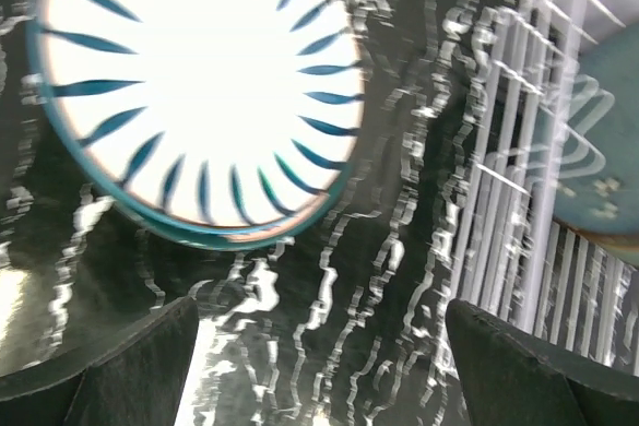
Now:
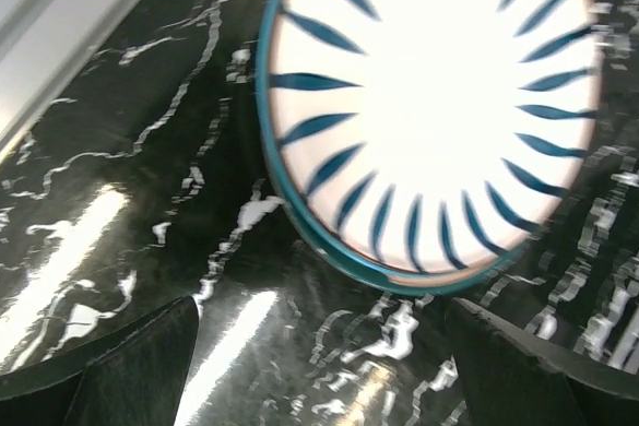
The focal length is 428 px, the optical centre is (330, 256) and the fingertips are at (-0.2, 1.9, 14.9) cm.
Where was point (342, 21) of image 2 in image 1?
[105, 28]
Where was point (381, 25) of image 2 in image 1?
[144, 26]
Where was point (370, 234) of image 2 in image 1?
[198, 205]
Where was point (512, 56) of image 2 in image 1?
[280, 27]
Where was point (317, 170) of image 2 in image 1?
[129, 163]
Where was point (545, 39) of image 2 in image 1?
[302, 11]
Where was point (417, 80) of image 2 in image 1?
[195, 67]
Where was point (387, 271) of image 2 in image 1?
[223, 232]
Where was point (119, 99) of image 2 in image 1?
out of view
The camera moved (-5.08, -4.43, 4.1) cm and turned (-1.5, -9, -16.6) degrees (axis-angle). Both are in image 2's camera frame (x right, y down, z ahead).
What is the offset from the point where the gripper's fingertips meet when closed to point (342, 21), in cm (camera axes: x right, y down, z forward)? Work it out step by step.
Same point in image 1: (105, 28)
Lens distortion: small
Without the rotation = (105, 28) rotated by (1.5, 9, 16.6) degrees = (252, -17)
Parallax in x = 252 − 342 = -90 px
Pixels from centre = 252 − 330 = -78 px
Depth = (focal length × move right − pixels from centre × move ahead) ÷ parallax = (428 × (-5.08) − (-78) × 4.1) ÷ (-90) = (-2174.24 − (-319.8)) ÷ (-90) = -1854.44 ÷ (-90) = 20.6 cm
Right of the camera ≈ 0.6 cm
Down from the camera ≈ -11.5 cm
From the fingertips = (right, down, depth) − fingertips = (0.6, -11.5, 20.6) − (-0.2, 1.9, 14.9) = (0.8, -13.4, 5.7) cm
Between the fingers? no
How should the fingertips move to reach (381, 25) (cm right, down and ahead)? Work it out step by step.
Same point in image 1: (144, 26)
Lens distortion: small
Without the rotation = (144, 26) rotated by (1.5, 9, 16.6) degrees = (288, -12)
Parallax in x = 288 − 381 = -93 px
Pixels from centre = 288 − 330 = -42 px
Depth = (focal length × move right − pixels from centre × move ahead) ÷ parallax = (428 × (-5.08) − (-42) × 4.1) ÷ (-93) = (-2174.24 − (-172.2)) ÷ (-93) = -2002.04 ÷ (-93) = 21.5 cm
Right of the camera = (x − centre x) × depth ÷ focal length = (381 − 330) × 21.5 ÷ 428 = 2.6 cm
Down from the camera = (y − centre y) × depth ÷ focal length = (25 − 256) × 21.5 ÷ 428 = -11.6 cm
From the fingertips = (right, down, depth) − fingertips = (2.6, -11.6, 21.5) − (-0.2, 1.9, 14.9) = (2.8, -13.5, 6.6) cm
Between the fingers? no
